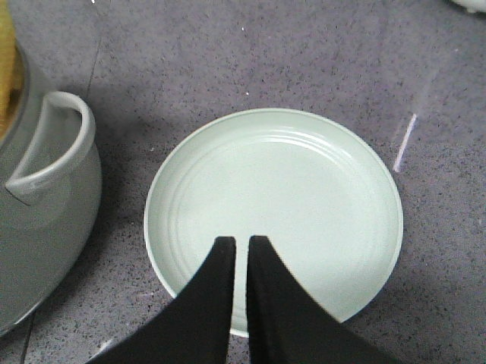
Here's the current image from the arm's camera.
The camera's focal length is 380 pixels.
**Along the tool's pointing axis, how far past the tip is the white plate at pixel (287, 176)?**
0.209 m

**Does reaching the white plate at pixel (287, 176) mean moving the hand left or right?**
right

